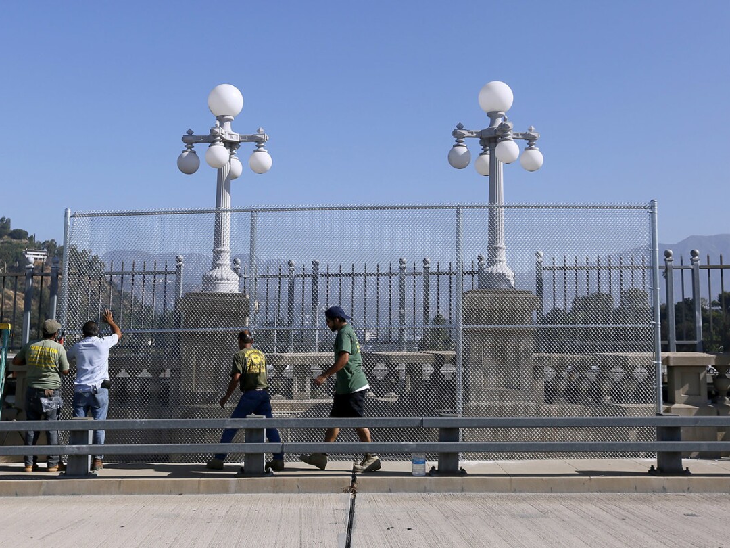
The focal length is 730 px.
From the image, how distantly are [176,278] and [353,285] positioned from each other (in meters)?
2.18

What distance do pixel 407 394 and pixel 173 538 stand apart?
3.76 m

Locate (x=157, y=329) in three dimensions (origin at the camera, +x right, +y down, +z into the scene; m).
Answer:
(-2.53, 0.67, 8.77)

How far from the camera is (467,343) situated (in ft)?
29.1

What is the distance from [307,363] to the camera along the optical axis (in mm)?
9015

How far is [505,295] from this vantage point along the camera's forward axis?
898 centimetres

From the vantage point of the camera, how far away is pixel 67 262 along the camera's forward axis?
8.78 metres

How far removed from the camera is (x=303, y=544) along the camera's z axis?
5484 mm

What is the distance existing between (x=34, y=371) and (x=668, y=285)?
837 cm

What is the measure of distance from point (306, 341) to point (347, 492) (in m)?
2.01

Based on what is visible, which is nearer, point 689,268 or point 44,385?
point 44,385

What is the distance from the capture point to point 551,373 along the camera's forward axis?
910 cm

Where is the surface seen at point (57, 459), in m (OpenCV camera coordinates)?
(-3.50, 2.11, 8.13)

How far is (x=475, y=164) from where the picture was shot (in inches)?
497

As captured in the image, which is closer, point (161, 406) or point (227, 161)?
point (161, 406)

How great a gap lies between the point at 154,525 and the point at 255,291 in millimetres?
3236

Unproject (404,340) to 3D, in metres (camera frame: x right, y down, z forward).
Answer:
(0.47, 0.79, 8.69)

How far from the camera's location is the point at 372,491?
7512mm

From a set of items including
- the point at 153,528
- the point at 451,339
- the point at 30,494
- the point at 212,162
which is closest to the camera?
the point at 153,528

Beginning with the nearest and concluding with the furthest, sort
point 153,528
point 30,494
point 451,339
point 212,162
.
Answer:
1. point 153,528
2. point 30,494
3. point 451,339
4. point 212,162

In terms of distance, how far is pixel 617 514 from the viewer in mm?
6648

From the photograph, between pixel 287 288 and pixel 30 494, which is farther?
pixel 287 288

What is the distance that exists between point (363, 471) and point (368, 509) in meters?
1.23
